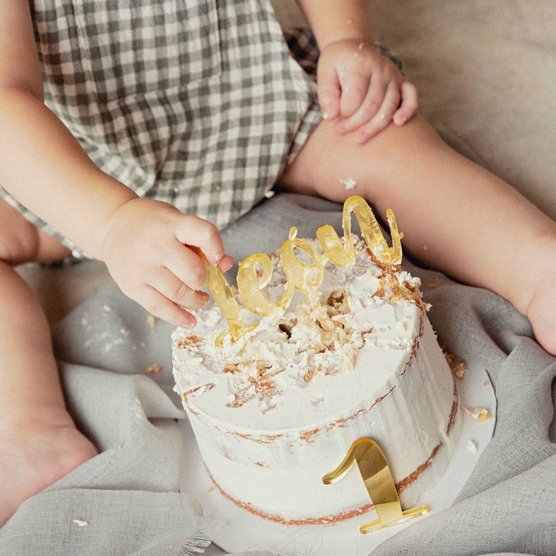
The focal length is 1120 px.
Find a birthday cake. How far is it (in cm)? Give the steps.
Position in the image: (317, 379)
Endpoints: (274, 519), (361, 199)
Span in pixels = √((361 - 274)² + (519 - 199)²) = 332 px
Physical span ≈ 19.6 cm
Distance = focal length · physical span / span in pixels = 1120 · 19.6 / 332 = 66.1 cm
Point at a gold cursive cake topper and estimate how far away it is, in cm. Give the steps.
Position in the image: (299, 268)
Endpoints: (220, 308), (394, 220)
Span in pixels = √((394 - 220)² + (308 - 220)²) = 195 px
Physical span ≈ 11.6 cm
Distance = focal length · physical span / span in pixels = 1120 · 11.6 / 195 = 66.6 cm
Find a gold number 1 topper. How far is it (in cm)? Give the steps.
Position in the image: (374, 484)
Endpoints: (350, 447), (400, 522)
Span in pixels = √((400 - 350)² + (522 - 447)²) = 90 px
Physical span ≈ 5.3 cm
Distance = focal length · physical span / span in pixels = 1120 · 5.3 / 90 = 66.0 cm
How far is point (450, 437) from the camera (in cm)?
69.4
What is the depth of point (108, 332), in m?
0.852
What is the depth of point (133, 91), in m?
0.856
